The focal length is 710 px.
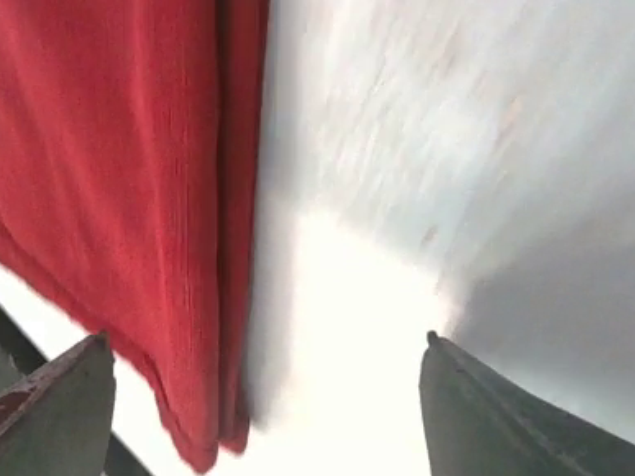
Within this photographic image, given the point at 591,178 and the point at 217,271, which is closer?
the point at 591,178

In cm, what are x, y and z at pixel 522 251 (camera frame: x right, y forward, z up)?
(3.8, 13.5, -0.3)

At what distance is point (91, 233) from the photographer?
9.13 inches

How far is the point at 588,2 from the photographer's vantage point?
115mm

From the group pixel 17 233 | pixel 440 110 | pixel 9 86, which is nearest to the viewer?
pixel 440 110

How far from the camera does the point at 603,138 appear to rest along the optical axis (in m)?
0.119

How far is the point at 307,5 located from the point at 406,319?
71mm

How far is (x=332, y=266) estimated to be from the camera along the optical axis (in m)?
0.168

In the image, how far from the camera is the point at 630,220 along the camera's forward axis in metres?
0.120

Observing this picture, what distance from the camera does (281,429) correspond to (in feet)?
0.659

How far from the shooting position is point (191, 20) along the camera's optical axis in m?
0.146

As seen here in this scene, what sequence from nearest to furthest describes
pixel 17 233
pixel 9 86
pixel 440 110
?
pixel 440 110
pixel 9 86
pixel 17 233

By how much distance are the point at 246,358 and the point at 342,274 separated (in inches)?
2.01

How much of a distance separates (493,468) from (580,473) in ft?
0.076

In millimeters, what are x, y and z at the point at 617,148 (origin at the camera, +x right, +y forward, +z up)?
(48, 118, 14)

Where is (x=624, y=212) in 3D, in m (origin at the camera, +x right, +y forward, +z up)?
(0.050, 0.120, 0.004)

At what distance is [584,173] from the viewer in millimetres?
123

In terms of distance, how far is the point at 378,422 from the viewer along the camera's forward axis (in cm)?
17.4

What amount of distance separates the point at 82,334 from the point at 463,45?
19.4 cm

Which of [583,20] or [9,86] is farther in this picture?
[9,86]

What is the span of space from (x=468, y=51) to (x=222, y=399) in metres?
0.111

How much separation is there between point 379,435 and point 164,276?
0.221ft

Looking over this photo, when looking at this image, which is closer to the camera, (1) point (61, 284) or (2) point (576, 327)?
(2) point (576, 327)
